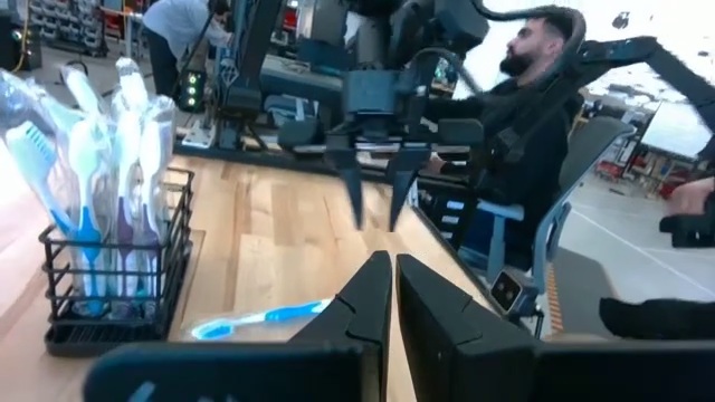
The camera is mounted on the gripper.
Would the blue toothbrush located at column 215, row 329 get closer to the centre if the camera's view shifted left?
yes

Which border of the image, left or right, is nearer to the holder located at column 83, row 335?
left

